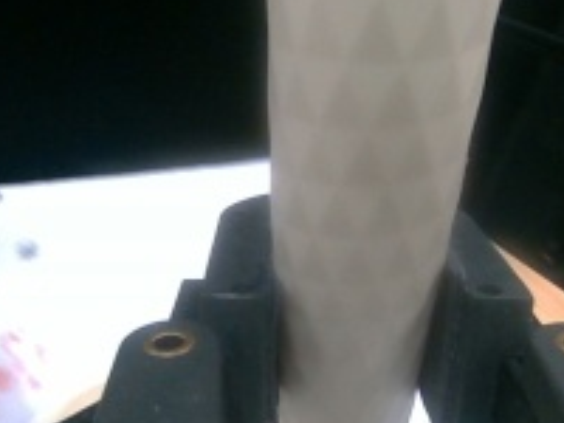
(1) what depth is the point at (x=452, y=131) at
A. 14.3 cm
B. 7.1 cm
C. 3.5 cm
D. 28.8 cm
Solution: B.
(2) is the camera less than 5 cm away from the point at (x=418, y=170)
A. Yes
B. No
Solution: B.
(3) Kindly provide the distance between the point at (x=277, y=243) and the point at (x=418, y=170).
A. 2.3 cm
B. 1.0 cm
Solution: A.
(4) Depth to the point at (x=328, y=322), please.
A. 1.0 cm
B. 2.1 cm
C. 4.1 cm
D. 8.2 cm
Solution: D.
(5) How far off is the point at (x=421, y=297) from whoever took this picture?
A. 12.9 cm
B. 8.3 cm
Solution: B.
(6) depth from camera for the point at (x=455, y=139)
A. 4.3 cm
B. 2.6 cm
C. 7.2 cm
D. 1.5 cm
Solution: C.
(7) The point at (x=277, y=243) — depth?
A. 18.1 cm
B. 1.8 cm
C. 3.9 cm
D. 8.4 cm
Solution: D.
